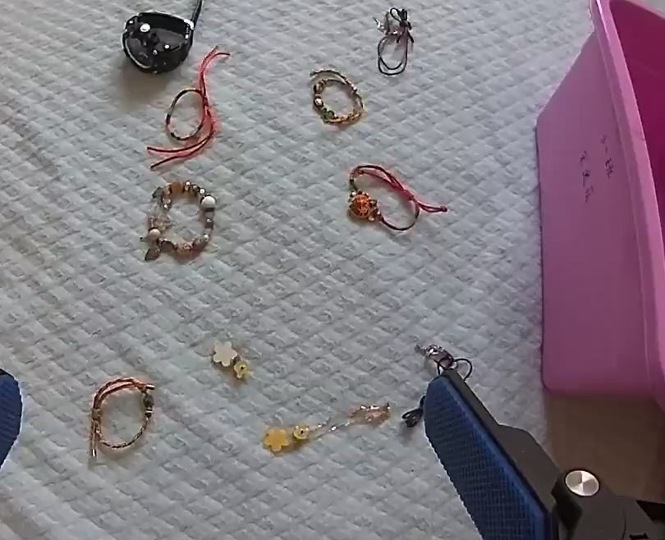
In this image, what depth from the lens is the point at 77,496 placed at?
335 millimetres

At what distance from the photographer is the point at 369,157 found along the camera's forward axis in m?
0.463

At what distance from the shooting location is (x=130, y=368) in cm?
37.3

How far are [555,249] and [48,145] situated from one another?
48.4cm

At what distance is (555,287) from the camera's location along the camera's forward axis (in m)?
0.436

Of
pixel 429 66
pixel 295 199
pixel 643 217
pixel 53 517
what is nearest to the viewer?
pixel 643 217

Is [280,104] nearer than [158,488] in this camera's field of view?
No

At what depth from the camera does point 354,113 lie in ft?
1.541

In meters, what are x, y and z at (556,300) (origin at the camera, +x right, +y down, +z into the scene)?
(0.208, 0.030, 0.433)

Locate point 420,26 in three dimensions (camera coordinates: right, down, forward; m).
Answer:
(0.112, -0.272, 0.525)

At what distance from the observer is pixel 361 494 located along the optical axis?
38.4cm

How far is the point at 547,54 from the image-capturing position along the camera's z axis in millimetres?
557

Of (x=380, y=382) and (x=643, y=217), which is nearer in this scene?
(x=643, y=217)

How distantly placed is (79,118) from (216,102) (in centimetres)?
13.4

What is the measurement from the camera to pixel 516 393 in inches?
17.01

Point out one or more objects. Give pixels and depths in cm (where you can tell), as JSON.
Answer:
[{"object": "orange-charm bracelet", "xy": [376, 199]}, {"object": "braided bracelet", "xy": [123, 413]}, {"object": "red-cord bracelet", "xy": [191, 116]}, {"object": "beaded bracelet", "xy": [183, 218]}, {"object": "yellow flower chain", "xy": [327, 427]}, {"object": "black watch", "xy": [156, 39], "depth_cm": 41.4}]

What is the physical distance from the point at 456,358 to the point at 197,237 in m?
0.247

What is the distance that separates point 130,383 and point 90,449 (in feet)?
0.218
